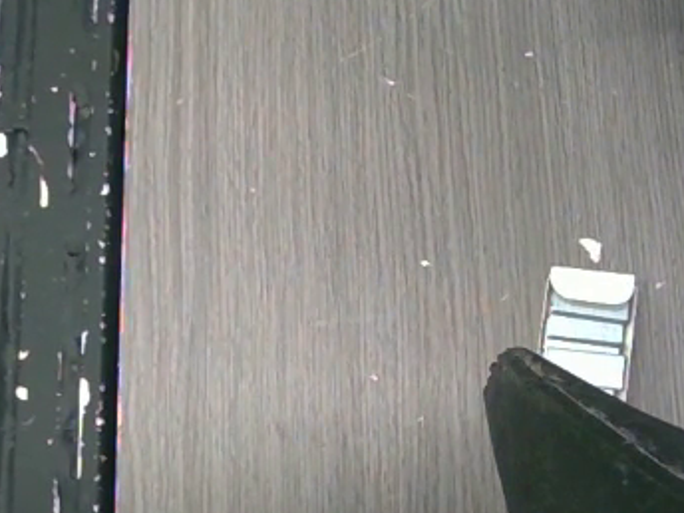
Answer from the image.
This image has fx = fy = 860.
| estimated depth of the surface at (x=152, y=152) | 37.0 cm |
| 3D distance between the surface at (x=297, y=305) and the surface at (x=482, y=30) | 13.6 cm |
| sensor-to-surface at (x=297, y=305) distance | 35.0 cm |
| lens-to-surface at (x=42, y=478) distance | 34.8 cm |
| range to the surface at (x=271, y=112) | 36.7 cm |
